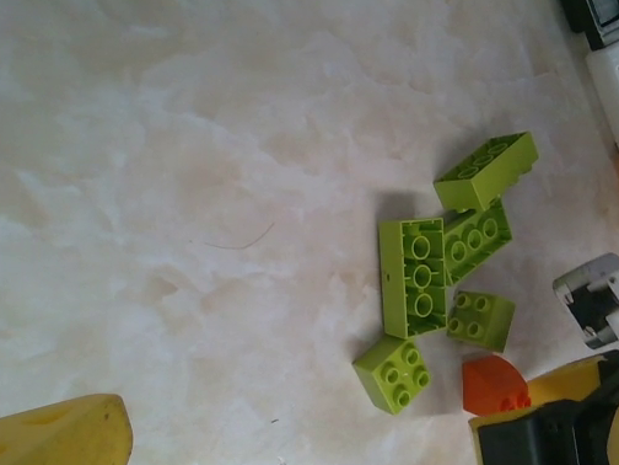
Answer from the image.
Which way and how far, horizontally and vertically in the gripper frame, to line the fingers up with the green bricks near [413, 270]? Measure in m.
It's 0.023 m right and 0.056 m down in the gripper's frame.
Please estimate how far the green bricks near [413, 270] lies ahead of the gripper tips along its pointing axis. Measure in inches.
Close to 6.4 in.
